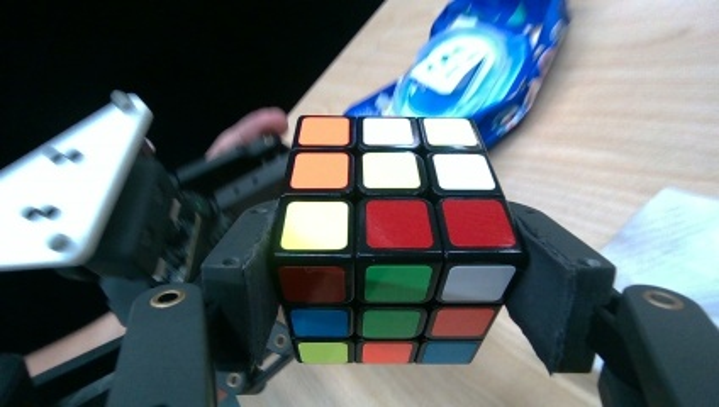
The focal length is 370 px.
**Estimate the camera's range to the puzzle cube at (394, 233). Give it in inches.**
About 3.4 inches

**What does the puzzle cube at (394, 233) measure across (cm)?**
About 5.6 centimeters

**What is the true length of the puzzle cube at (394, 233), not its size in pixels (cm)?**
About 8.8 centimeters

